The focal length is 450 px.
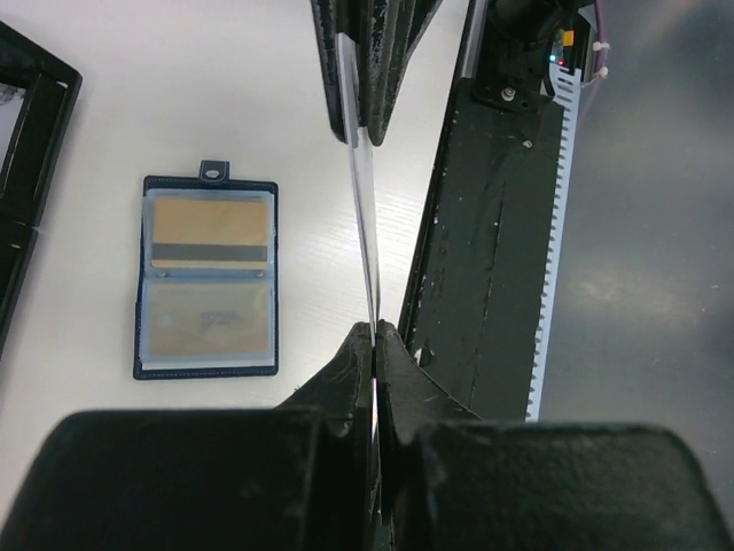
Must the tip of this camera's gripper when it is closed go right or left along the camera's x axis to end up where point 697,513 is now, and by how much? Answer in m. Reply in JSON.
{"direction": "right", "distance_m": 0.021}

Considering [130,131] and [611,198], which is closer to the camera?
[130,131]

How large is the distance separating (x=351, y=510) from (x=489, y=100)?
1.436 feet

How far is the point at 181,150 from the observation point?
36.4 cm

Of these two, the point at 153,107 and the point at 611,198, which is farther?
the point at 611,198

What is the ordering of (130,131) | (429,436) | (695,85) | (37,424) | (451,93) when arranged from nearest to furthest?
(429,436) < (37,424) < (130,131) < (451,93) < (695,85)

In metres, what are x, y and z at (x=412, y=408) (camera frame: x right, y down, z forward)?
(0.007, 0.023, 0.079)

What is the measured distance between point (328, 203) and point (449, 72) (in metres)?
0.185

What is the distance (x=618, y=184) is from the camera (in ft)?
1.508

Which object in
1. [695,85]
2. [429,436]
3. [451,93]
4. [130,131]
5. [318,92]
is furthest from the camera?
[695,85]

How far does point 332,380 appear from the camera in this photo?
3.71 inches

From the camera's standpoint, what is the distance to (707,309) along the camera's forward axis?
460mm

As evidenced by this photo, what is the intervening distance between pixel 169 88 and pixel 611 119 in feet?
1.430

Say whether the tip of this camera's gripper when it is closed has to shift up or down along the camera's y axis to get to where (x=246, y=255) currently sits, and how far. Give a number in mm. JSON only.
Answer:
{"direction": "up", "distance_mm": 36}

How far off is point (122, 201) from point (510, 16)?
387 mm

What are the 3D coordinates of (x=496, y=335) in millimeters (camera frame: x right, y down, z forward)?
(110, 53, 400)

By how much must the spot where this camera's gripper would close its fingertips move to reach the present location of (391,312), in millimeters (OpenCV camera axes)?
(15, 12, 236)

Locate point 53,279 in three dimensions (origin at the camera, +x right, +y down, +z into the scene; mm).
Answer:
(-236, 2, 327)

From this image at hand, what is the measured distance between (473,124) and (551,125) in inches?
3.36

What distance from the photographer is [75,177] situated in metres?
0.342

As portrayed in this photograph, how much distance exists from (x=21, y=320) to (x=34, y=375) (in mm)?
41

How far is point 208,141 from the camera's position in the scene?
370 mm

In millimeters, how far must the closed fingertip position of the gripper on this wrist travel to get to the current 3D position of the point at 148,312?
250

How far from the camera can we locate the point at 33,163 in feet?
1.004

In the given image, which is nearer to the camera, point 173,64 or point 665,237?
point 173,64

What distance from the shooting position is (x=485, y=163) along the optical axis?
427mm

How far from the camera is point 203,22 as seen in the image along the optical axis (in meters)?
0.385
